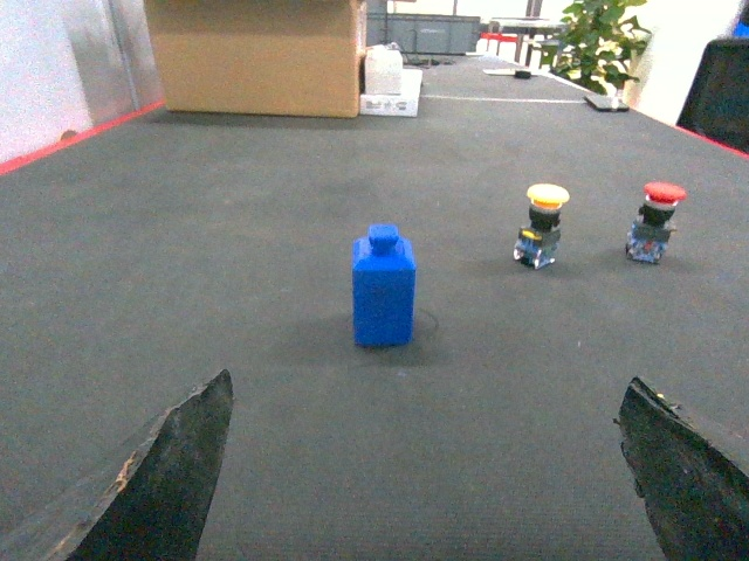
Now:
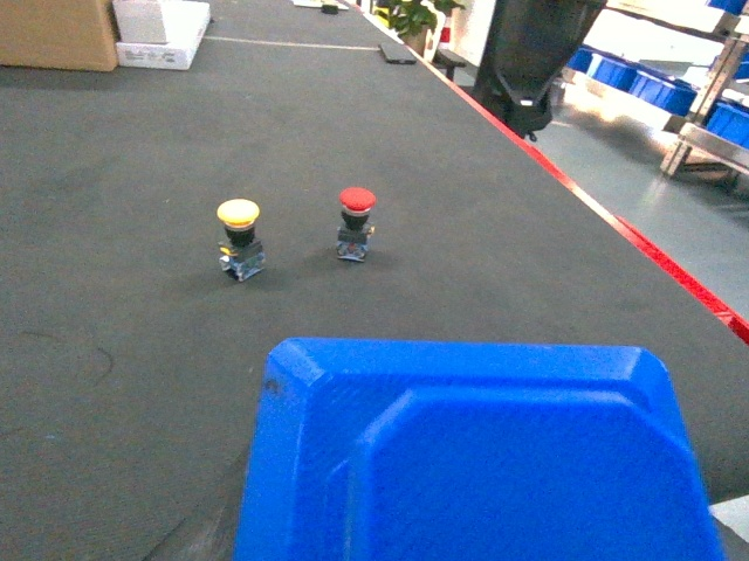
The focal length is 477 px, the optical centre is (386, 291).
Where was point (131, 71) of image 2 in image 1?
[369, 118]
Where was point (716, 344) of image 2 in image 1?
out of view
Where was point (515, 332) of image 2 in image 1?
out of view
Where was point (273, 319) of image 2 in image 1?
[583, 303]
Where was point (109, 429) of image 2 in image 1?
[454, 376]
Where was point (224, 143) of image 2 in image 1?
[469, 166]
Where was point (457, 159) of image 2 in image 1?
[715, 186]
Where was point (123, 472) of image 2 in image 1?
[481, 416]
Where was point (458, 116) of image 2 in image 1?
[697, 151]
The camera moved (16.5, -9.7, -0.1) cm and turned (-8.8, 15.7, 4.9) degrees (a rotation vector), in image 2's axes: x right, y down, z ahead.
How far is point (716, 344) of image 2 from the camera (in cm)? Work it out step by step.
Match in image 1: out of view, so can't triangulate
Estimated depth ≈ 52.5 cm
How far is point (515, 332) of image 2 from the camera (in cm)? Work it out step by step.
Match in image 1: out of view, so can't triangulate
Estimated depth ≈ 49.7 cm
